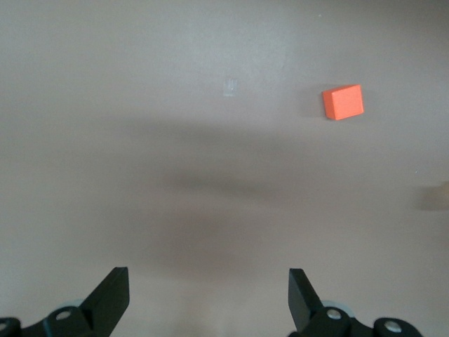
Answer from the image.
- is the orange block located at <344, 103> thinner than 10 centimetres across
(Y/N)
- Y
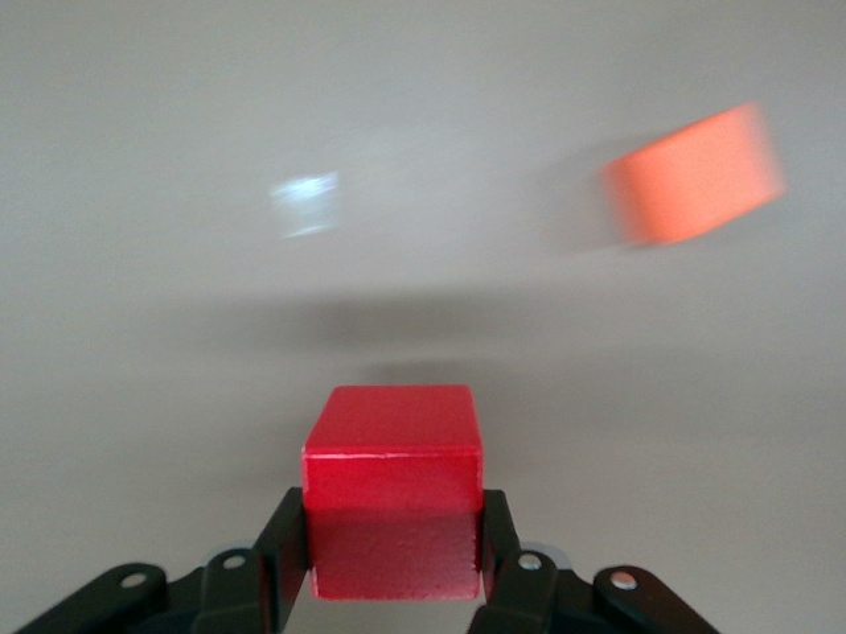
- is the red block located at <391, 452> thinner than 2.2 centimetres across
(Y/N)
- N
